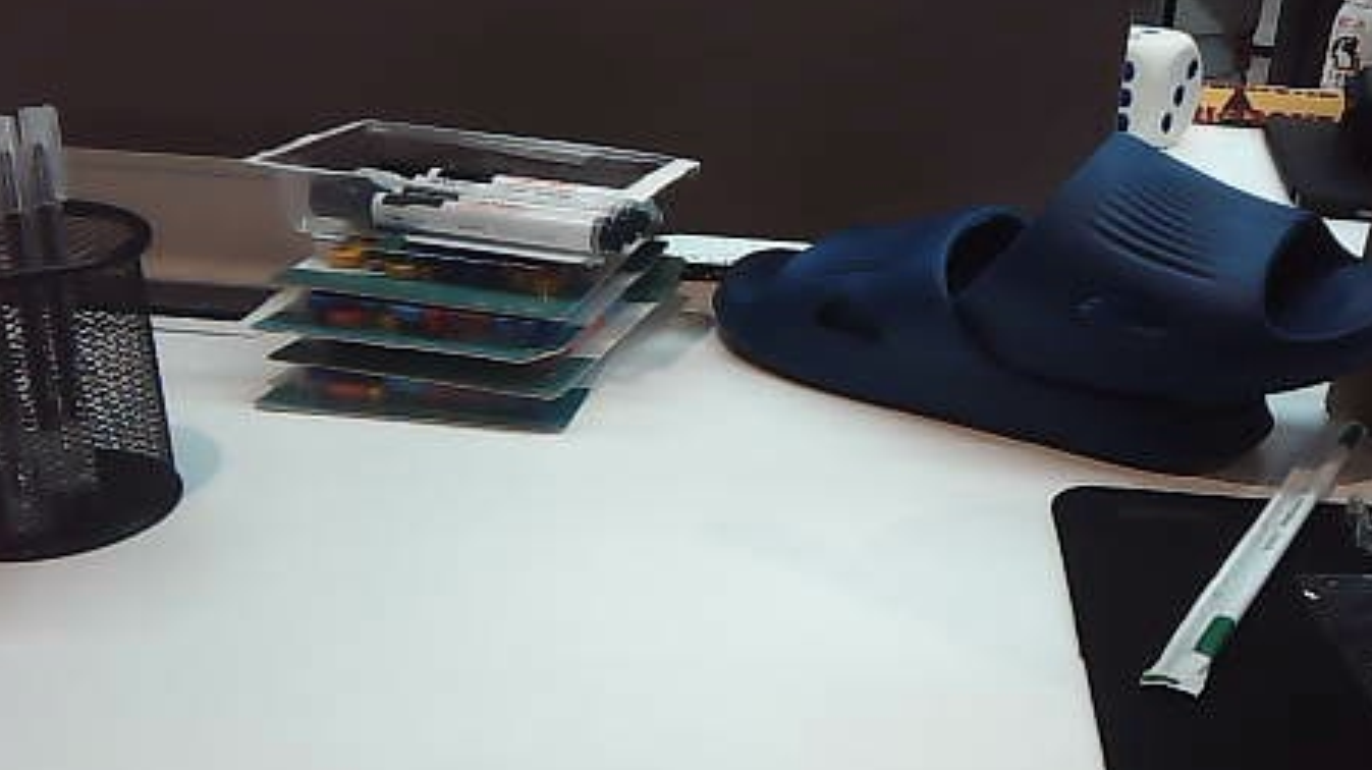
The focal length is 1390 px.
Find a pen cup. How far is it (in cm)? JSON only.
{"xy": [25, 386], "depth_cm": 44.3}
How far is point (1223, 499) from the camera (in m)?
0.544
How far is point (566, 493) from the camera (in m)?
0.525
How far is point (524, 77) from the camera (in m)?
0.735
